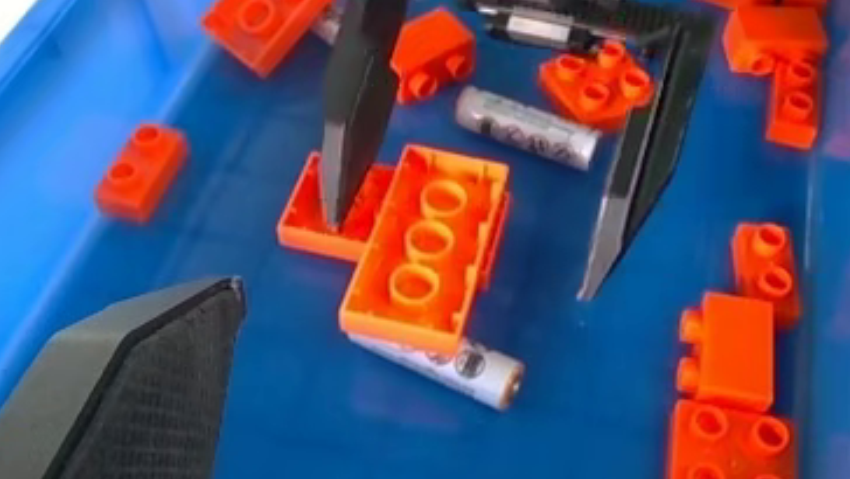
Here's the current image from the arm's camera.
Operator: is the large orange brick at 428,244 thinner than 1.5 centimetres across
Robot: no
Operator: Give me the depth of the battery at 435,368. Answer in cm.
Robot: approximately 23.1 centimetres
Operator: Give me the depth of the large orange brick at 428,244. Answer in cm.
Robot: approximately 24.1 centimetres
